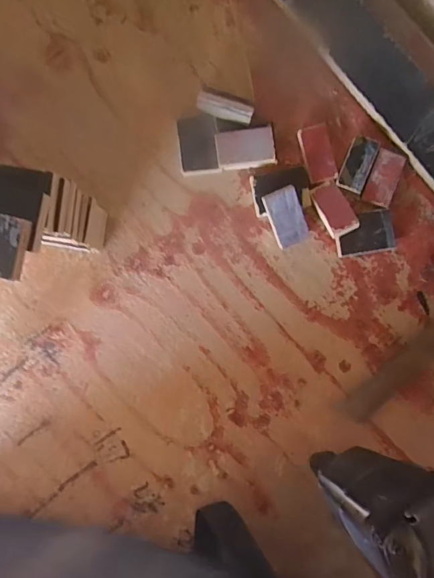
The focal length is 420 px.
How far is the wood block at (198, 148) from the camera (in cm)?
47.9
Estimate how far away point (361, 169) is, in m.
0.47
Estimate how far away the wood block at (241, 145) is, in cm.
48.0
